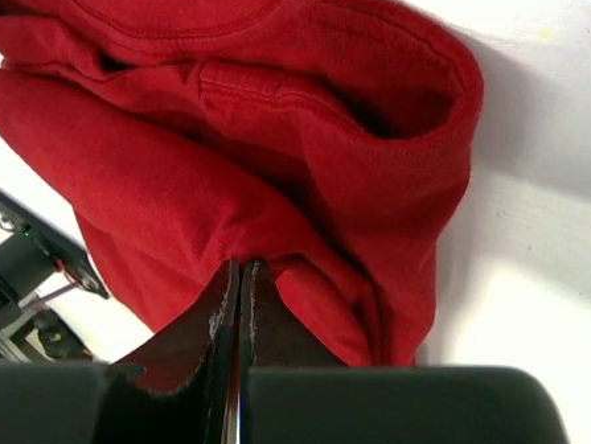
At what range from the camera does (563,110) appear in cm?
12.0

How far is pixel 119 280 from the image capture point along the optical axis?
318 millimetres

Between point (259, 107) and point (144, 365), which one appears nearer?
point (144, 365)

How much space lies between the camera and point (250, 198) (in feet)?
0.553

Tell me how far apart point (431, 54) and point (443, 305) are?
0.104 m

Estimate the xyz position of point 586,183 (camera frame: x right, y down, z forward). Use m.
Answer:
(0.070, -0.009, 0.129)

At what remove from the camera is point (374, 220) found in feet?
0.499

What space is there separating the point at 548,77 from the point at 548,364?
10.9 cm

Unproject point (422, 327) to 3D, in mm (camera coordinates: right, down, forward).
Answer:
(43, 35, 181)

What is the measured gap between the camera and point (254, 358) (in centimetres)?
8.0

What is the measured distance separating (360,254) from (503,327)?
0.202ft

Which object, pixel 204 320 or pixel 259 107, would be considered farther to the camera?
pixel 259 107

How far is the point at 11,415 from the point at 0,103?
0.847ft

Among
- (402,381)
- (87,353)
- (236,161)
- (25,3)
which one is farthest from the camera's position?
(87,353)

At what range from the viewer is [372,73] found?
141mm

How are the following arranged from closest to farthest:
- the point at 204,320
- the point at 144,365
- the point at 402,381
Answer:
the point at 402,381 → the point at 144,365 → the point at 204,320

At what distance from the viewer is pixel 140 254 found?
26.6 centimetres

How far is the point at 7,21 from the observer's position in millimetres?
226

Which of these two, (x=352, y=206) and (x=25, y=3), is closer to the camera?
(x=352, y=206)

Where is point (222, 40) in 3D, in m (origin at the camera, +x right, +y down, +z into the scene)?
(-0.023, -0.058, 0.164)

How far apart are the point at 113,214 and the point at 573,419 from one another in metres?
0.188

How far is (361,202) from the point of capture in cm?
14.8

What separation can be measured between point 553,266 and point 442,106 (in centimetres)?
5.8
